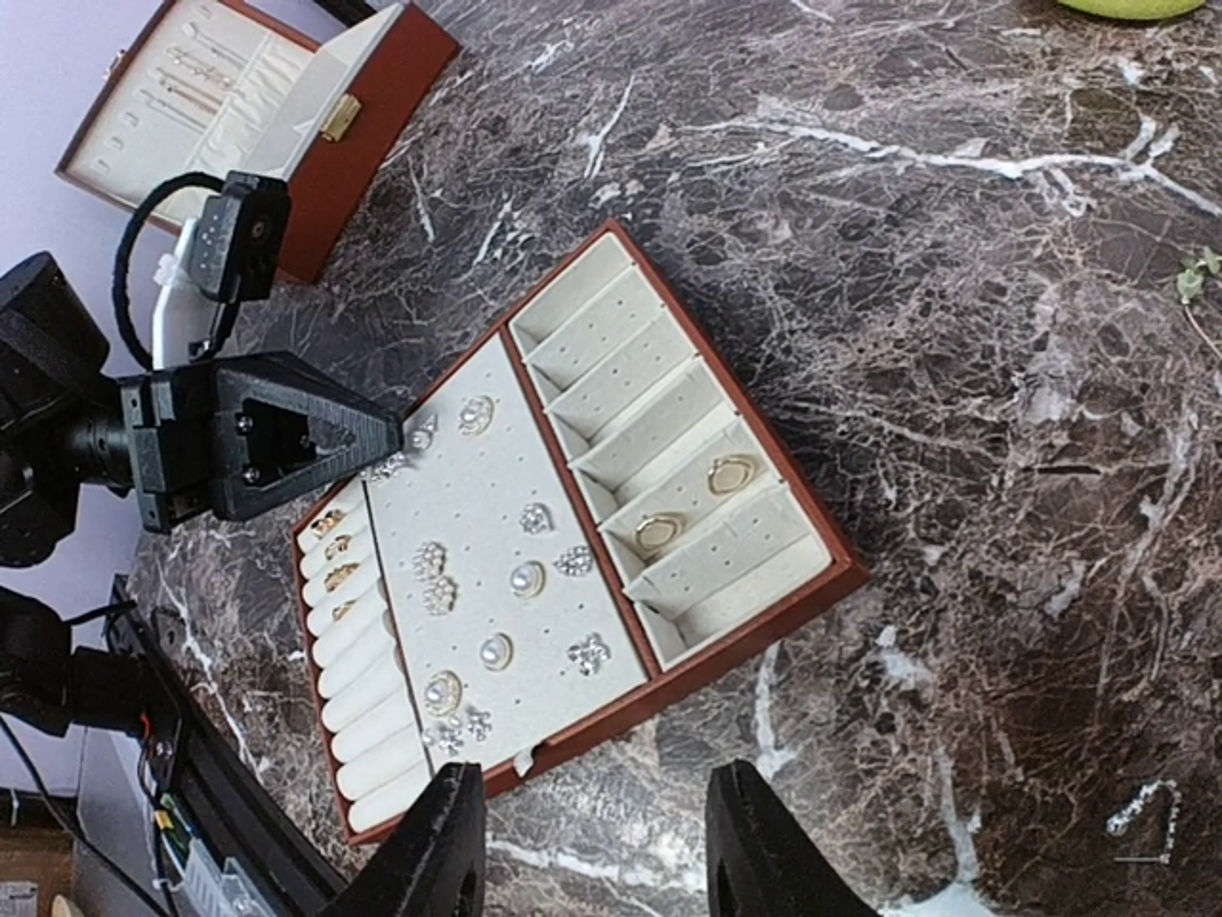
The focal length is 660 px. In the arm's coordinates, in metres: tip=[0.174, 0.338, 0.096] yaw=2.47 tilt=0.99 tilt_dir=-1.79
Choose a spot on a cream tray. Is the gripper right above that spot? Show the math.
Cream tray: at (592, 533)
Where the gripper would land: (778, 757)
Offset right in the picture ≈ -0.046 m
Offset up in the picture ≈ 0.067 m
Picture right, in the arm's axes = (cos(yaw), sin(yaw)) = (cos(2.47), sin(2.47)) = (-0.783, 0.622)
Picture up, in the arm's axes = (-sin(yaw), cos(yaw)) = (-0.622, -0.783)
Move = offset right × picture right + offset up × picture up = -0.046 × (-0.783, 0.622) + 0.067 × (-0.622, -0.783) = (-0.006, -0.081) m
New position = tip + move = (0.174, 0.338) + (-0.006, -0.081) = (0.168, 0.257) m
Length of the move = √((-0.006)² + (-0.081)²) = 0.081 m
Lined up (within 0.02 m)? 0.081 ≥ 0.02, so no
